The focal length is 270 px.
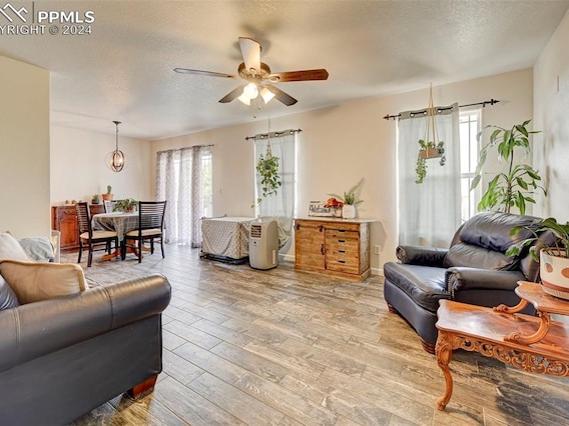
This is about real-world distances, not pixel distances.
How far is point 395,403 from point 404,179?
284 cm

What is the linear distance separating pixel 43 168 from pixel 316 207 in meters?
3.48

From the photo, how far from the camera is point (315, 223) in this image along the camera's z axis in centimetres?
401

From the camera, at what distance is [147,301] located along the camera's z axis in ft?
4.88

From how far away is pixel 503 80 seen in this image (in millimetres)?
3101

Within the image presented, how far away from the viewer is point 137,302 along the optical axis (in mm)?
1448

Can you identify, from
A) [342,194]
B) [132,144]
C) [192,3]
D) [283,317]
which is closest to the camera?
[192,3]

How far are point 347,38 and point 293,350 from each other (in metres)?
2.67

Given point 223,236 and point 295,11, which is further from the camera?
point 223,236

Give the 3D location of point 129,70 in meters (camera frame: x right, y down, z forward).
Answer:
(-1.74, -1.61, 3.10)

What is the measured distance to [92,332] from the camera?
4.27 feet

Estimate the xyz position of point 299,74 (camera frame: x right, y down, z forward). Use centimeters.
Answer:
(13, -121, 236)

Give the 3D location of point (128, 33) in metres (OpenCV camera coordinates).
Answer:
(-1.34, -1.56, 2.38)

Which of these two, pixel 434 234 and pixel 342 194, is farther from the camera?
pixel 342 194

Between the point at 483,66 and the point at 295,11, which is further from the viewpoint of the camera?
the point at 483,66

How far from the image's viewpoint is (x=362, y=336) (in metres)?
2.25

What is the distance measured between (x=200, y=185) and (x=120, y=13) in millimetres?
4078

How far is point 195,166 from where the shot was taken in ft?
19.8

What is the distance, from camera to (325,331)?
2.34 meters

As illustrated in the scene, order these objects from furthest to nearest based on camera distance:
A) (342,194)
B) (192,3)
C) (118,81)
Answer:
1. (342,194)
2. (118,81)
3. (192,3)

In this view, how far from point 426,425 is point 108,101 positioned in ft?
16.9

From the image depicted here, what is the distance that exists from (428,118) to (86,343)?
13.1 feet

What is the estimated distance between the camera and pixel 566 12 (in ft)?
6.65
